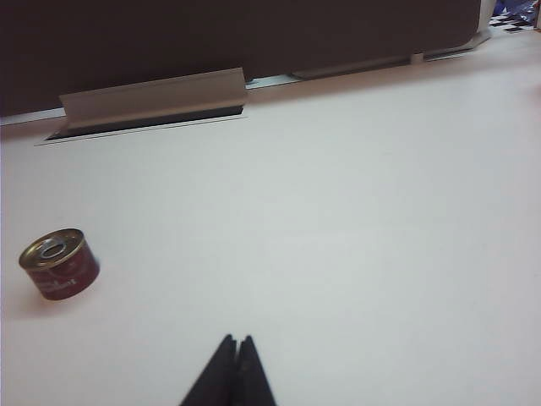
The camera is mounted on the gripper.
Question: Left or right: where is the can @ <59, 265> relative to the jaws? Tell me briefly.
Answer: Should be left.

Question: Along the approach direction, how far is the can @ <59, 265> past the fingertips, in centimeters? Tell me briefly.
Answer: 17.9 centimetres in the pointing direction.

